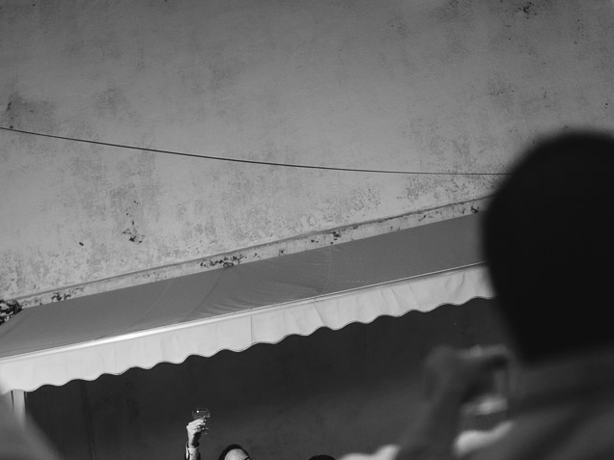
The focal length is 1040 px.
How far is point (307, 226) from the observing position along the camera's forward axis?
10592 mm

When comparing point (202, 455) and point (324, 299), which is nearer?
point (324, 299)

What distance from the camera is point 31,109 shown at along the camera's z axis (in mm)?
11237

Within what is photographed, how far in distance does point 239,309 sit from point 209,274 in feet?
7.09

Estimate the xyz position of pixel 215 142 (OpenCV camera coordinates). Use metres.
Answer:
(-0.95, -0.92, 10.84)

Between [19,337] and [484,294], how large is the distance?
424 cm

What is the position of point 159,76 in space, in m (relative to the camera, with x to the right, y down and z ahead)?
(-1.57, -1.64, 11.04)

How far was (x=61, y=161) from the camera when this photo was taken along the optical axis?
11095mm

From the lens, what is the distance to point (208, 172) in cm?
1082

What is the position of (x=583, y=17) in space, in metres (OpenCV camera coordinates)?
(2.70, -2.08, 10.52)

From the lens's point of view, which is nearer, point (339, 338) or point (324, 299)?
point (324, 299)

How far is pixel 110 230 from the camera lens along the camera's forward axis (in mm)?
10905

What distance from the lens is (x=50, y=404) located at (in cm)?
1092

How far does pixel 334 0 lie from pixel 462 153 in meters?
2.09

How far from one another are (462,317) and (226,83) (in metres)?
3.42

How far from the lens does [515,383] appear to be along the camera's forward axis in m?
1.26

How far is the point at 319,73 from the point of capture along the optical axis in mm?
10773

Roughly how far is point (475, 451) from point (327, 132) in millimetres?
9493

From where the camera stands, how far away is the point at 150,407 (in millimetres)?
10701

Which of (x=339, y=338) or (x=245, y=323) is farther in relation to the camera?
(x=339, y=338)

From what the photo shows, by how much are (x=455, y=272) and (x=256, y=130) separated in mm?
3562
